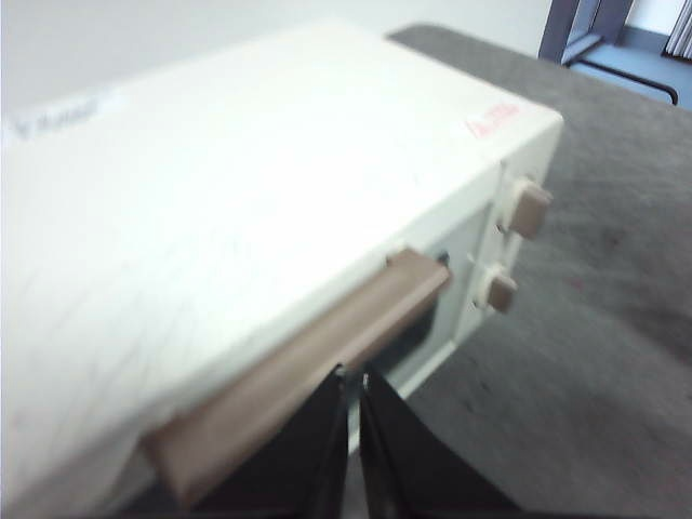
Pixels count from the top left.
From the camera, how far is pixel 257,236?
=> 206 mm
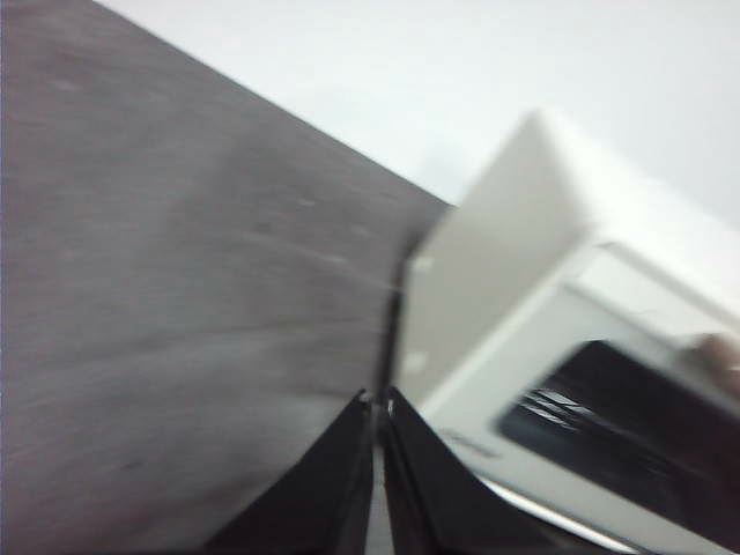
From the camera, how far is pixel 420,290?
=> 420 mm
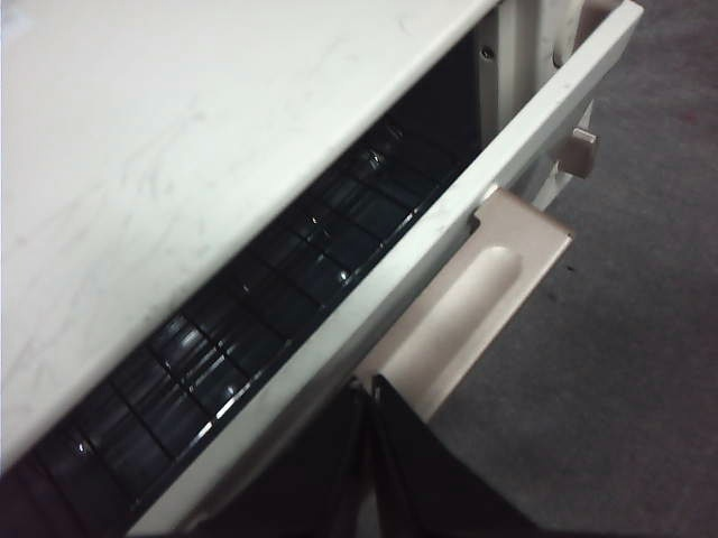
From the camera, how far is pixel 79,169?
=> 152 mm
